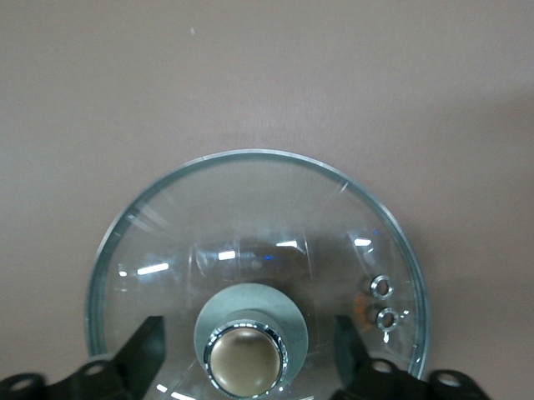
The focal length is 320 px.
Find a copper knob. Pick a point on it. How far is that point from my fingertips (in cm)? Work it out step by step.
Where the fingertips would meet: pixel (249, 325), depth ≈ 16.4 cm
Copper knob: pixel (246, 361), depth ≈ 16.8 cm
Forward = object depth - fingertip depth = 16.8 - 16.4 = 0.4 cm
Right of the fingertips ≈ -0.2 cm
Down from the fingertips ≈ 2.0 cm
Distance = sqrt(forward^2 + right^2 + down^2) = sqrt(0.4^2 + (-0.2)^2 + 2.0^2) = 2.0 cm
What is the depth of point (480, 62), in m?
0.21
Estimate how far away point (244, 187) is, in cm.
22.2
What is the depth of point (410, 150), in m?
0.22
